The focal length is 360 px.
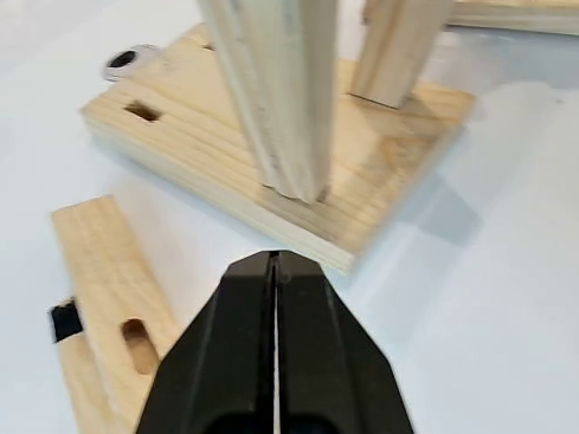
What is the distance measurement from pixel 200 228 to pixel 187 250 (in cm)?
1.6

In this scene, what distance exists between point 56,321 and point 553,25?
0.385 meters

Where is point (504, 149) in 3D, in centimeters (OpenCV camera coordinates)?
(13.1, -4.1, 23.0)

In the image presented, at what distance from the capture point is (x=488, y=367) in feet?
0.524

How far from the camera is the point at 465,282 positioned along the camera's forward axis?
0.601ft

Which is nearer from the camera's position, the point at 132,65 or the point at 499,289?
the point at 499,289

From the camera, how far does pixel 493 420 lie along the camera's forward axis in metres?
0.147

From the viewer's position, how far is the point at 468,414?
14.9 centimetres

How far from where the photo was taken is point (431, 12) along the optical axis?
0.610ft

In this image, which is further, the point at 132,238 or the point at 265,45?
the point at 132,238

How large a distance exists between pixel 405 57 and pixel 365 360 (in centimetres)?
19.1

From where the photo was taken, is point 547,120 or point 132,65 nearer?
point 547,120

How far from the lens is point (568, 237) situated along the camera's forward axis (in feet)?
0.633

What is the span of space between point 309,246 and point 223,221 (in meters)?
0.064

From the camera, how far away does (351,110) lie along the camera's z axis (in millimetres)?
232

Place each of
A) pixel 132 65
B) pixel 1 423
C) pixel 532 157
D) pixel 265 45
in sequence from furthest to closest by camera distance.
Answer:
pixel 132 65 → pixel 532 157 → pixel 1 423 → pixel 265 45

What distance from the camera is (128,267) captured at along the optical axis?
0.182 m

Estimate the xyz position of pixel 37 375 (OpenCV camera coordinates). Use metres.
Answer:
(-0.130, 0.082, 0.174)

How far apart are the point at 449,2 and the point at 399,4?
2.3cm

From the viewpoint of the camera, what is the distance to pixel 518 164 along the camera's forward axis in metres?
0.223

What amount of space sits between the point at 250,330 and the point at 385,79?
198 mm

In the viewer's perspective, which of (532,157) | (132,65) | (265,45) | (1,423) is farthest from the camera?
(132,65)

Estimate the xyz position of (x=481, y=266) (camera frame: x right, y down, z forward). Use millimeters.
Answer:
(97, 26, 187)
